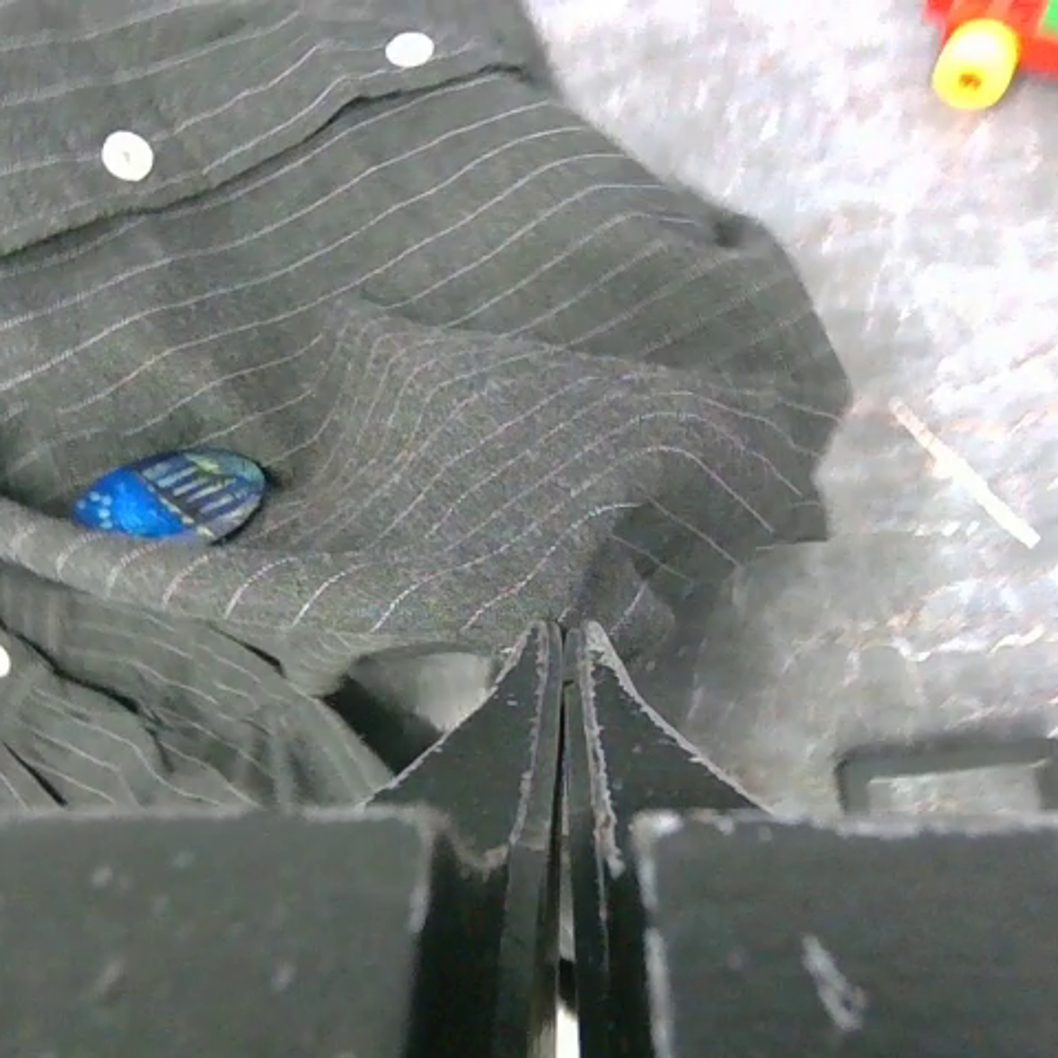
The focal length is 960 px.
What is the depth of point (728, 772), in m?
0.327
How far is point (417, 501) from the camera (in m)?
0.214
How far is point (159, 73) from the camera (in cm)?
25.1
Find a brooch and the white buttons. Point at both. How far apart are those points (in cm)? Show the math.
Brooch: at (170, 494), depth ≈ 22.5 cm
White buttons: at (126, 155), depth ≈ 24.1 cm
Gap across the image ≈ 8.9 cm
Depth gap = 24.1 − 22.5 = 1.6 cm
Distance = √(gap across the image² + depth gap²) = √(8.9² + 1.6²) = 9.0 cm
